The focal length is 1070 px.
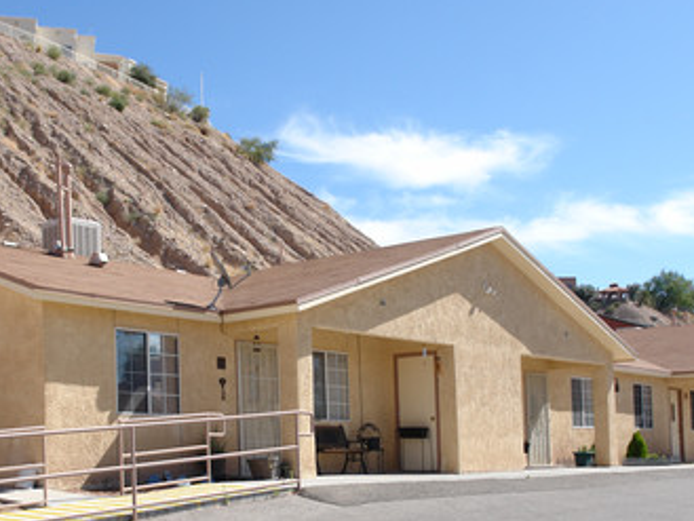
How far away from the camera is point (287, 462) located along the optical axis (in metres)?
16.4

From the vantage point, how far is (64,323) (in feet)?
48.7

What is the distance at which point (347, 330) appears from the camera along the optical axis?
17404 millimetres

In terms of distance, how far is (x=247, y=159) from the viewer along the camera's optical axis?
5896 cm

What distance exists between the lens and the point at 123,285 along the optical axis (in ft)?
55.3

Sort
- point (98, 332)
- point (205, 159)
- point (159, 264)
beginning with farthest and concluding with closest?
point (205, 159)
point (159, 264)
point (98, 332)

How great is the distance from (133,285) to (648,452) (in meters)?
16.8

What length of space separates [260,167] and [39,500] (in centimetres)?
4671

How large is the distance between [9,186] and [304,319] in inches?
1074

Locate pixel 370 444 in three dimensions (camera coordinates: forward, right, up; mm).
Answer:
(19427, 425, -3369)

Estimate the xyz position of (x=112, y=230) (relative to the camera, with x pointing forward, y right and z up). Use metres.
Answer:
(42.40, -9.33, 1.17)

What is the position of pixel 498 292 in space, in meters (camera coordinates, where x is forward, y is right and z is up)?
(21.36, 3.03, -0.64)

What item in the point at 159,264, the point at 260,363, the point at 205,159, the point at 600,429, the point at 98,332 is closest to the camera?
the point at 98,332

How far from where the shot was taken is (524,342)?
71.9 ft

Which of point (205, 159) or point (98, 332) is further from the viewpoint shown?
point (205, 159)

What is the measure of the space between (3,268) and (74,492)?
341cm

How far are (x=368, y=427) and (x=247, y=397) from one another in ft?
9.35

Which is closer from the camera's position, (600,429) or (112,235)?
(600,429)

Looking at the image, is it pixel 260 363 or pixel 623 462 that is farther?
pixel 623 462

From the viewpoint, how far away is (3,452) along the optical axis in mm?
15003

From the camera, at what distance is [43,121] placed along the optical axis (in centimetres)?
4718

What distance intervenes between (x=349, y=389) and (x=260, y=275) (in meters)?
3.54

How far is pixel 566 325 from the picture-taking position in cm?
2368
